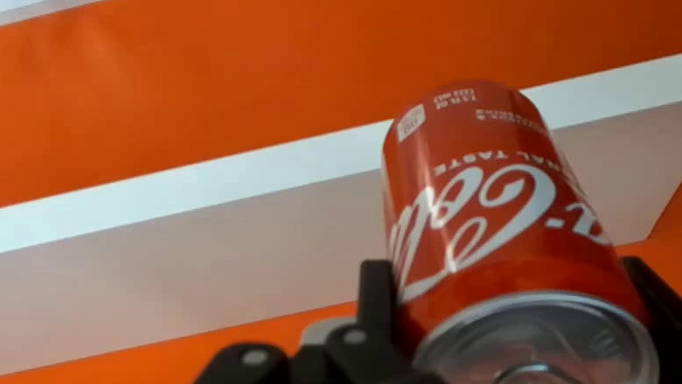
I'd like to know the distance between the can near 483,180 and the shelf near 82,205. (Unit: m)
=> 0.245 m
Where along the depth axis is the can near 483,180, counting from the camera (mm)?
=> 154 mm
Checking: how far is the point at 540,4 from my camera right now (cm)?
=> 60.4 cm
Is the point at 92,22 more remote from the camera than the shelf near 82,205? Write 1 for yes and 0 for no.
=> 1
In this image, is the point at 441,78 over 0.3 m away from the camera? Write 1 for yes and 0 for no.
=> 1
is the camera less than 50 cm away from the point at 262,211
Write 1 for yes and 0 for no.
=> 1
